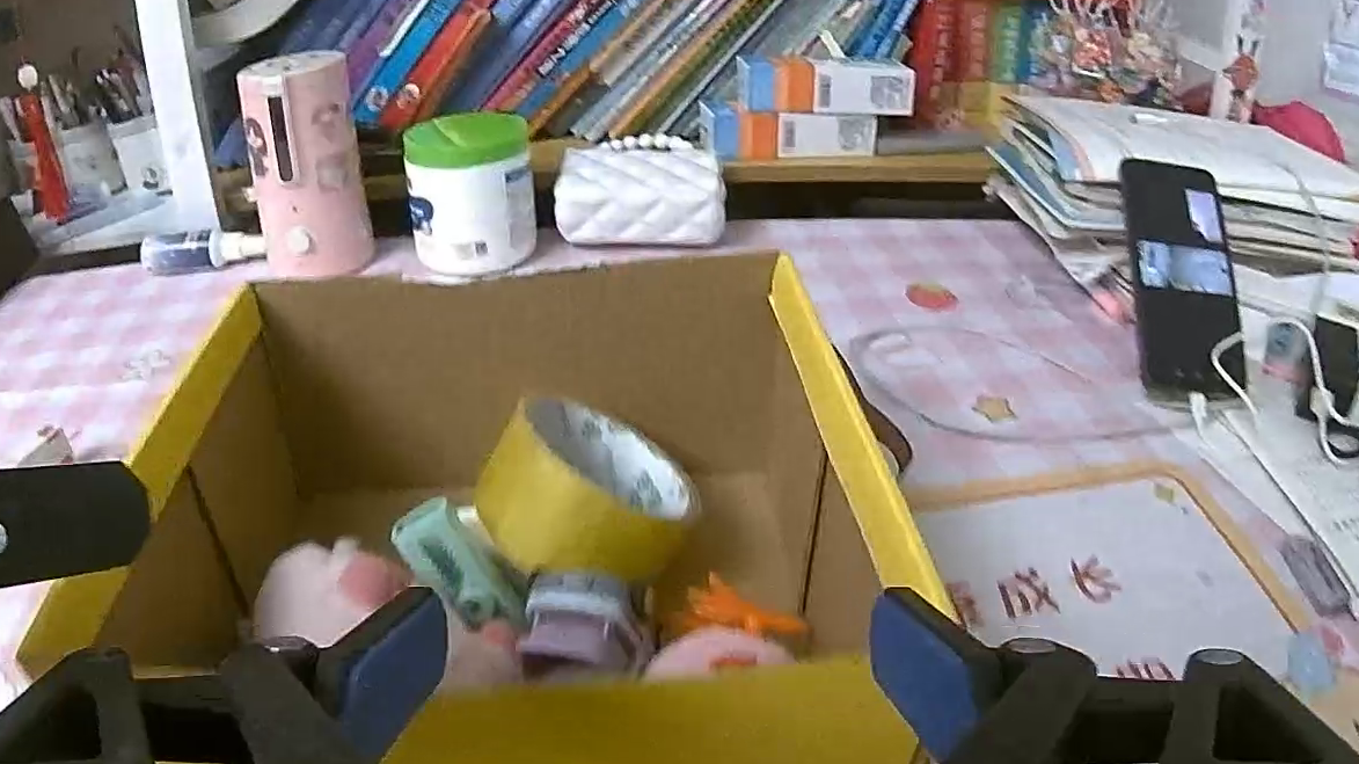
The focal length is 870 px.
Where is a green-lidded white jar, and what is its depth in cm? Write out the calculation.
Location: (468, 195)
Endpoints: (407, 200), (534, 189)
Size in the image = √((534 − 407)² + (200 − 189)²) = 127 px
True size ≈ 9.2 cm
Depth = focal length × true size / size in the image = 870 × 9.2 / 127 = 63.0 cm
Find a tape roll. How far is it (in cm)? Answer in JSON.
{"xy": [587, 496], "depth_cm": 30.8}
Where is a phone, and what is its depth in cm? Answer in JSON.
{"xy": [1180, 286], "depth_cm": 47.2}
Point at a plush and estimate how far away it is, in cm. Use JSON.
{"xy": [327, 581], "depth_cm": 26.3}
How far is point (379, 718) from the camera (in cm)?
10.1
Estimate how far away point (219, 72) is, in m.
0.658
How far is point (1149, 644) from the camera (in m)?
0.326
